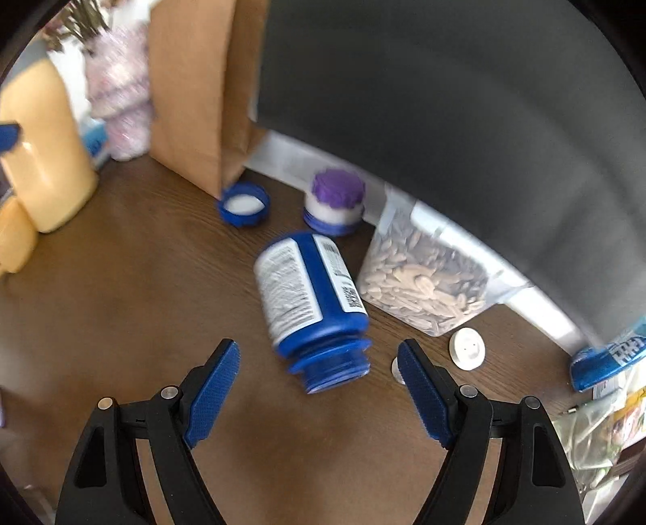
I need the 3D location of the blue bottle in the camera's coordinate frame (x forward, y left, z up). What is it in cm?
13.7, 0.5, -1.5
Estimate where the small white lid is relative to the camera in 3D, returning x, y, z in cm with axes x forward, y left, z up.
19.1, -13.6, -6.9
